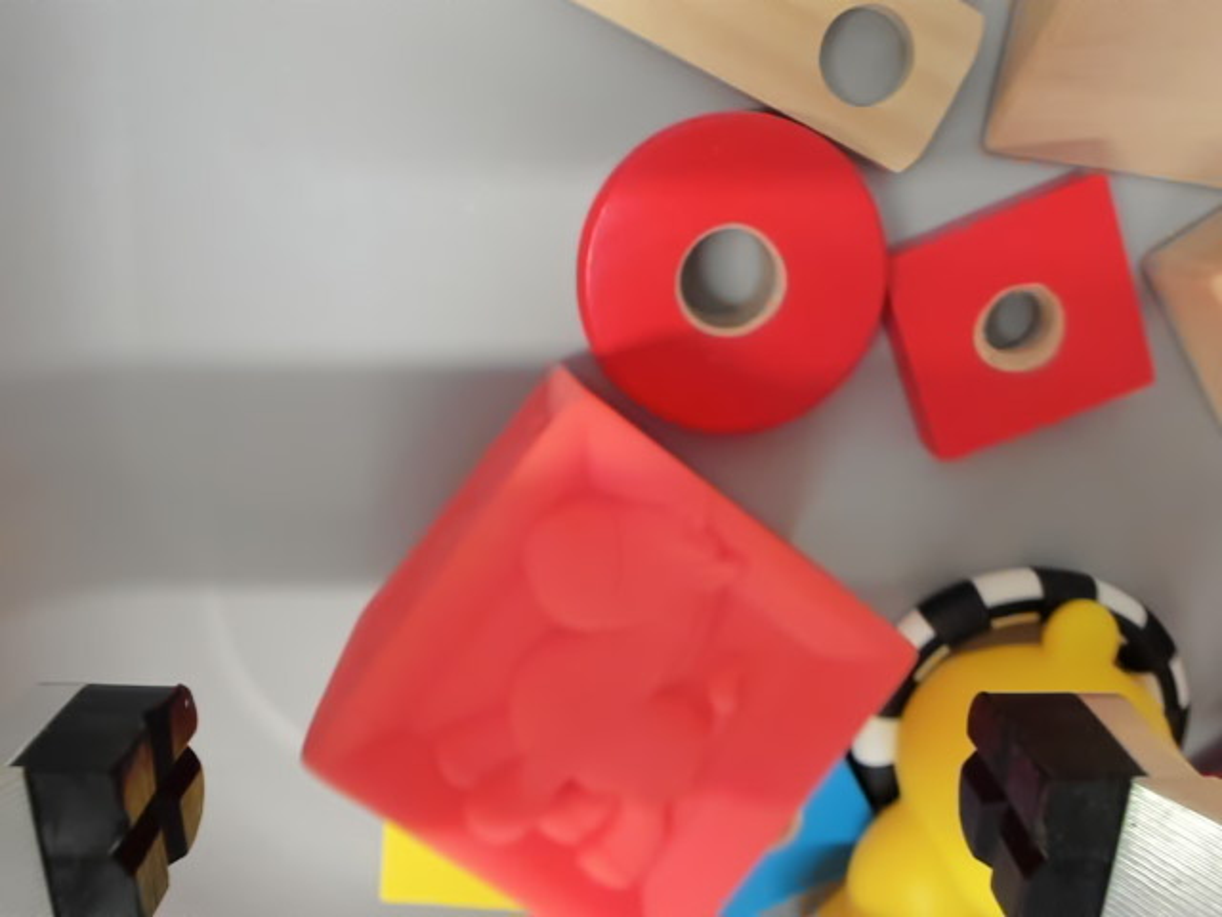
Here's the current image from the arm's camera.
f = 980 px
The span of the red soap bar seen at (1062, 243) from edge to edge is 4 cm.
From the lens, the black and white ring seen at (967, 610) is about 17 cm away.
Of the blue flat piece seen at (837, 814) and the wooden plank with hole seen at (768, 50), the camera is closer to the wooden plank with hole.
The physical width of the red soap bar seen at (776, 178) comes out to 4 cm.
